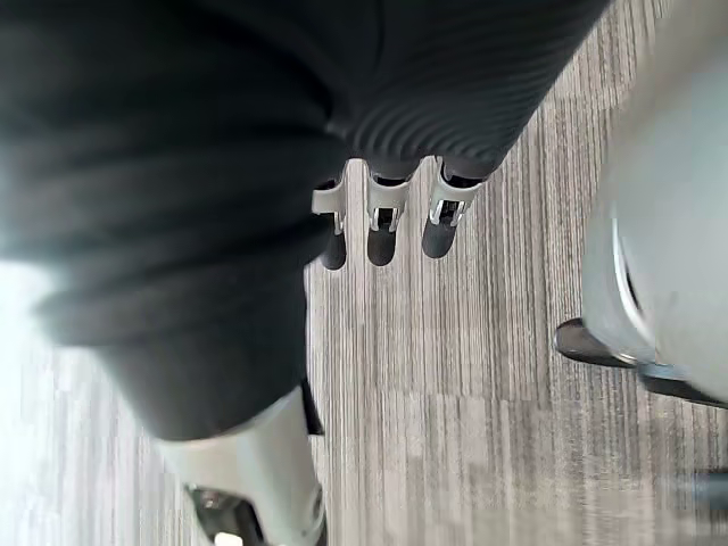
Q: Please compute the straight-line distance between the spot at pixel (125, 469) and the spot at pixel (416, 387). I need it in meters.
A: Roughly 0.951 meters.
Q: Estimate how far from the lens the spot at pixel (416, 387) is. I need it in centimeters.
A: Roughly 61.4 centimeters.
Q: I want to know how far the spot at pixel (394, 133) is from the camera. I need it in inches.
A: Roughly 3.1 inches.
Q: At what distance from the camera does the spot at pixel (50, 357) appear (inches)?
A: Roughly 50.0 inches.
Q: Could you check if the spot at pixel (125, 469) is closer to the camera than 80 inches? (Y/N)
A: Y.
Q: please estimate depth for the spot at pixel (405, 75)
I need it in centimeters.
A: Roughly 6.5 centimeters.
